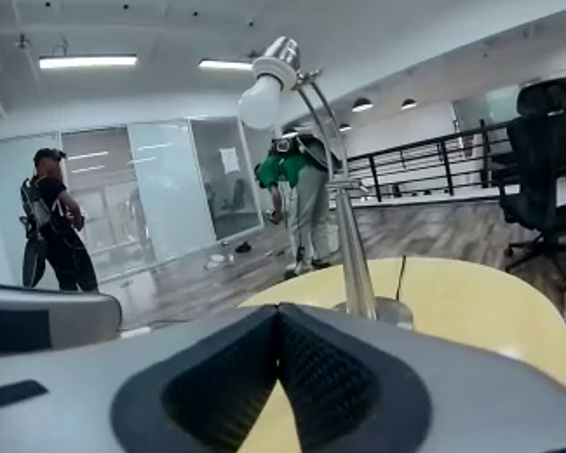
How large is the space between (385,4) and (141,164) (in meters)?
4.730

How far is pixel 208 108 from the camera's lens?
15.103 feet

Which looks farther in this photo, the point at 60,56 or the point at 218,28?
the point at 218,28

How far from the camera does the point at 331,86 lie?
4351 mm

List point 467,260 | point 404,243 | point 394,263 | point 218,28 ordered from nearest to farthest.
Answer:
point 394,263 → point 467,260 → point 404,243 → point 218,28

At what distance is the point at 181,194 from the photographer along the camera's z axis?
4.370 meters

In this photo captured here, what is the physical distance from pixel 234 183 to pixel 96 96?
9.589 feet

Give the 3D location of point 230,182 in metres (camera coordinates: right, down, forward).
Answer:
(-1.004, -0.837, 4.919)

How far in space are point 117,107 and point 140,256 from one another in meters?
2.534

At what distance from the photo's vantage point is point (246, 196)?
5.144 metres

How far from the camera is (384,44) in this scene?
334.1 cm

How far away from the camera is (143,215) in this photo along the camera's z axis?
13.213ft

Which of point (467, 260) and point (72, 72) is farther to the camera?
point (72, 72)

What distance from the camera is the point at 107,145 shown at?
3624 mm

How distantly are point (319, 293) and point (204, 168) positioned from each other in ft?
14.590

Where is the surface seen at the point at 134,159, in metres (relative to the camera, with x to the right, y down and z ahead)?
(-2.463, -1.043, 3.894)

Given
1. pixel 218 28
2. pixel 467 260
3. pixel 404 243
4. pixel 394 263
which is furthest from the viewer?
pixel 218 28

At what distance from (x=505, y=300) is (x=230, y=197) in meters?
4.805

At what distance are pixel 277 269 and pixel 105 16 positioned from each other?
13.317 feet

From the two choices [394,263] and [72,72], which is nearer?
[394,263]

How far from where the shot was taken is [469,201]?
3.373 meters

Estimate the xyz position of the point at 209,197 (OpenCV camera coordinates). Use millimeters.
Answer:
(-1338, -504, 4681)

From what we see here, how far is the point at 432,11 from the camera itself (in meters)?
2.623
